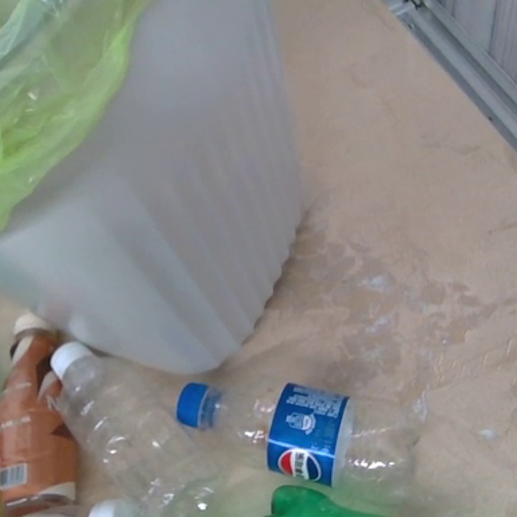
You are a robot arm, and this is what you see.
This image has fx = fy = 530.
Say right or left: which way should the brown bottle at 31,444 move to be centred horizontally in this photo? Right.
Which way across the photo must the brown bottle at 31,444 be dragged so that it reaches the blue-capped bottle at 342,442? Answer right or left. Right.
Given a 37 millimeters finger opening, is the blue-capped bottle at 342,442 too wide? Yes.
